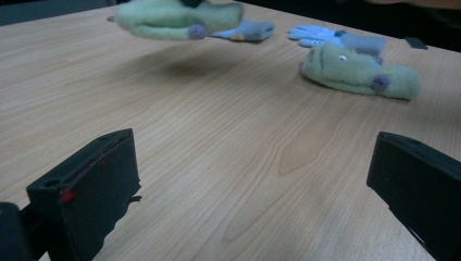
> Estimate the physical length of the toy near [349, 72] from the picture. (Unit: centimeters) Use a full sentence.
The span of the toy near [349, 72] along its longest direction is 11.7 cm.
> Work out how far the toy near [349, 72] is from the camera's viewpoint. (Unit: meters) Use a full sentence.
The toy near [349, 72] lies at roughly 0.239 m from the camera.
